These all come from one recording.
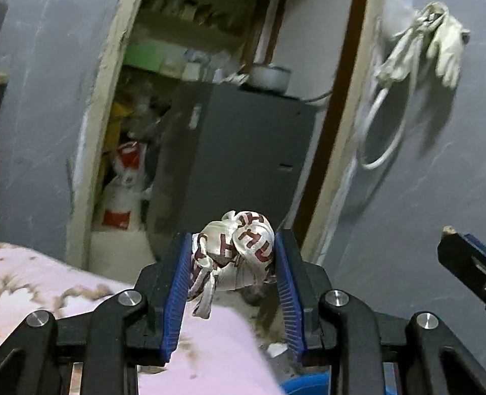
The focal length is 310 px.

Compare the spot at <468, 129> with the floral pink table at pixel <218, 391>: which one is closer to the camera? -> floral pink table at pixel <218, 391>
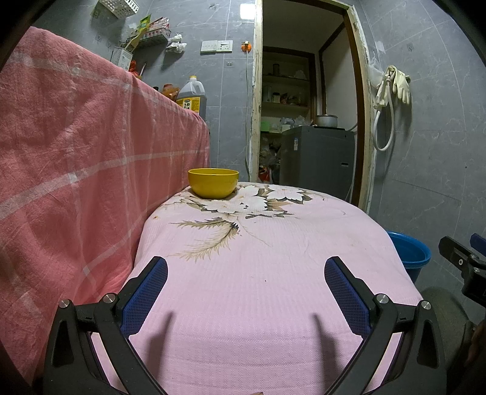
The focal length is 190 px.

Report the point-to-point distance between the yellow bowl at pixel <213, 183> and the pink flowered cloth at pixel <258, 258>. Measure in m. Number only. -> 0.28
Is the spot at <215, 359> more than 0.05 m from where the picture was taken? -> yep
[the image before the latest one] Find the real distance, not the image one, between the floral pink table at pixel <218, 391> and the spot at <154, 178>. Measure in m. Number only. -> 1.39
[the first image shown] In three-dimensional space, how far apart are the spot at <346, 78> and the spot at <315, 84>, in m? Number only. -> 0.45
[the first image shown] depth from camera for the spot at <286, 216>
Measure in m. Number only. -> 1.35
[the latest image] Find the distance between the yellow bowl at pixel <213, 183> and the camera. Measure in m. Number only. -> 0.44
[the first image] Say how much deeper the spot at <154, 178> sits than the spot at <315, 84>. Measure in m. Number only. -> 0.23
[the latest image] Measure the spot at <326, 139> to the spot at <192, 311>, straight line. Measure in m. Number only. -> 1.41
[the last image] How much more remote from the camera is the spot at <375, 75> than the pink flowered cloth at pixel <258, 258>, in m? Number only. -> 0.48
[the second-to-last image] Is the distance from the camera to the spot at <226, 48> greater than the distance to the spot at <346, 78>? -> yep
